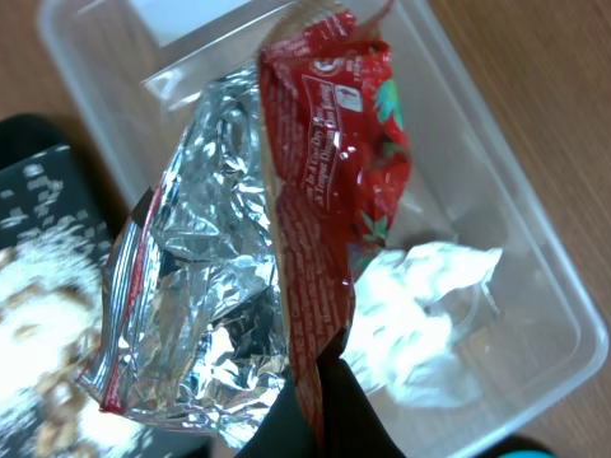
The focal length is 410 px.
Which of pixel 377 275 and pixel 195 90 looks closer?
pixel 377 275

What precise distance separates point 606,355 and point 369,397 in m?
0.188

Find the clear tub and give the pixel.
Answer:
[513, 218]

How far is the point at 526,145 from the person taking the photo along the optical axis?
31.8 centimetres

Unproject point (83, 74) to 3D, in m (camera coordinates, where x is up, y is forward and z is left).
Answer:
(0.120, 0.326, 0.172)

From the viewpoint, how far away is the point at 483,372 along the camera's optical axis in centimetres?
31.0

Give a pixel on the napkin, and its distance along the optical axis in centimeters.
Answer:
(425, 317), 30.1 centimeters

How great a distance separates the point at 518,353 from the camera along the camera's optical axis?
0.310 m

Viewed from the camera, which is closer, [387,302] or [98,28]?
[387,302]

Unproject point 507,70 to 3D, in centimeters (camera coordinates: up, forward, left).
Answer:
(12.7, 32.1, -16.1)

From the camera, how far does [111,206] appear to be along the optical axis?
321 mm

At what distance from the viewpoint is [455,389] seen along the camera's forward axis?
12.19 inches

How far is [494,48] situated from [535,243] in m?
0.158

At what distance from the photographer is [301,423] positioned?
2.49 inches

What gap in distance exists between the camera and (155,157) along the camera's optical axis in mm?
321

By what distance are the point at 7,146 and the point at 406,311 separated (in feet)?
1.065

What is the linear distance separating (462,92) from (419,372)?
0.220 meters

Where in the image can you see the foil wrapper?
(220, 229)

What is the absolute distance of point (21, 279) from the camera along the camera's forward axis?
311 mm
